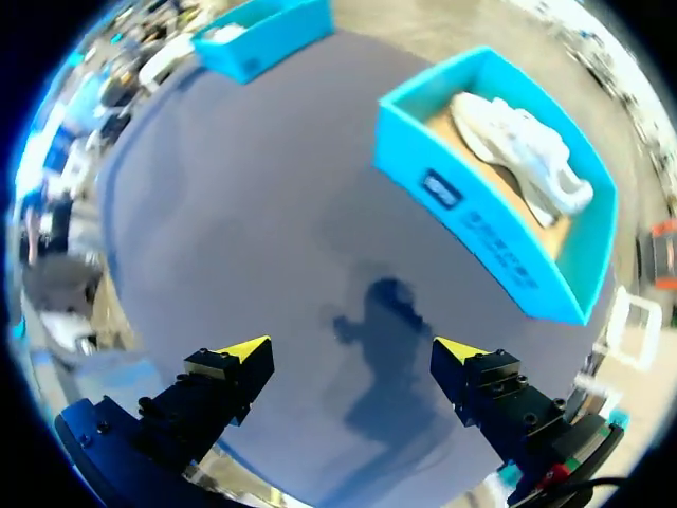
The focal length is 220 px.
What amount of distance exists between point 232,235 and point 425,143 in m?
0.315

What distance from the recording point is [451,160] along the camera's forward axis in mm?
186

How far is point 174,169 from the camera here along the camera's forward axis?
1.161ft

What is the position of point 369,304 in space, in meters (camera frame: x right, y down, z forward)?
(0.023, 0.063, 0.310)

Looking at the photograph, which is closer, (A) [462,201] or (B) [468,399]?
(B) [468,399]

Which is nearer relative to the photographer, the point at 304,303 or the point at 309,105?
the point at 304,303

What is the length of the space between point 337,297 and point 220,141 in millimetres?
391

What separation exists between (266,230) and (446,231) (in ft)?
0.911

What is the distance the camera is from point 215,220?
334 millimetres

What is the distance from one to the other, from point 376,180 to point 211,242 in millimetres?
298

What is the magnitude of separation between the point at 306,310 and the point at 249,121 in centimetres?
38.4

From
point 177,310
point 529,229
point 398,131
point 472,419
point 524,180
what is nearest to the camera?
point 472,419

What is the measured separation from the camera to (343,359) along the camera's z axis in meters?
0.305

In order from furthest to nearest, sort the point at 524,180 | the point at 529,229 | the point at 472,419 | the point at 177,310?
the point at 177,310
the point at 524,180
the point at 529,229
the point at 472,419

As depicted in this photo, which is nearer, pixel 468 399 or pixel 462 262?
pixel 468 399

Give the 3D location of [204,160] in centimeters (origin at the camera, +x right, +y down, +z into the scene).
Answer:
(-30.4, -20.4, 34.9)

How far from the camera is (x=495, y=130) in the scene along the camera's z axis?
248mm

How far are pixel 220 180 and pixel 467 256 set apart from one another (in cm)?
44.4

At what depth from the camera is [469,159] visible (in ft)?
1.034

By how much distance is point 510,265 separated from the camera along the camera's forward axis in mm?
237

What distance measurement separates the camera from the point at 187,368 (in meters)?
0.064

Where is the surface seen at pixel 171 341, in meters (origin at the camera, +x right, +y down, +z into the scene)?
(-0.371, 0.166, 0.320)

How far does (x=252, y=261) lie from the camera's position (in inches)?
12.76
